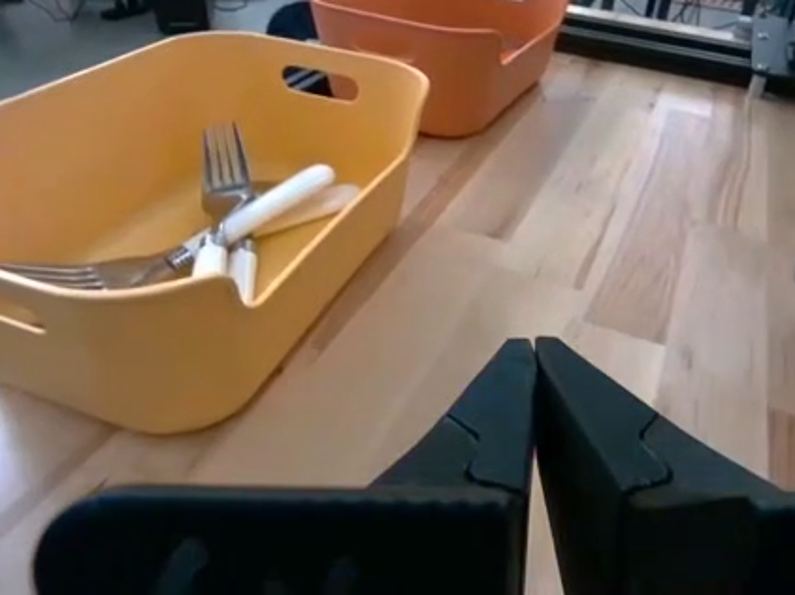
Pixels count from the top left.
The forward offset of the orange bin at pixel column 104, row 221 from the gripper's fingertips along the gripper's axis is 19 centimeters.
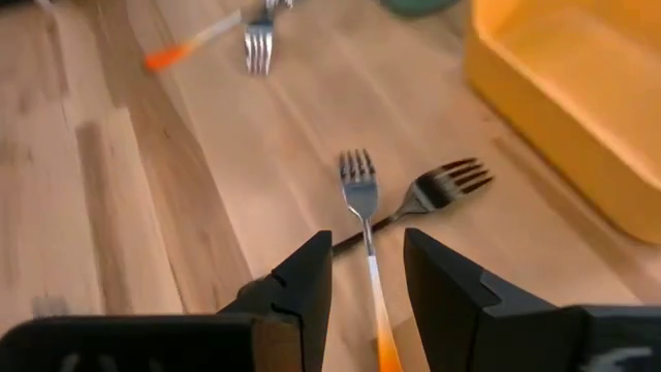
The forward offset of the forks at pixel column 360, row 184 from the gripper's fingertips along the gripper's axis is 10 centimeters.
